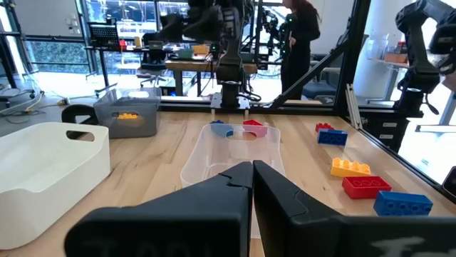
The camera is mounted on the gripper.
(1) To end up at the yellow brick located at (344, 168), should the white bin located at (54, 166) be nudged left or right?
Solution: Right.
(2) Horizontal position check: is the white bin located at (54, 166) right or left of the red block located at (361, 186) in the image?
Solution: Left.
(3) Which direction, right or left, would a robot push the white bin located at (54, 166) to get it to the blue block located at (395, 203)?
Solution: Right.
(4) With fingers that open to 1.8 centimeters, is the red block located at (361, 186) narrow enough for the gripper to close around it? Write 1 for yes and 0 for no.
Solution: 0
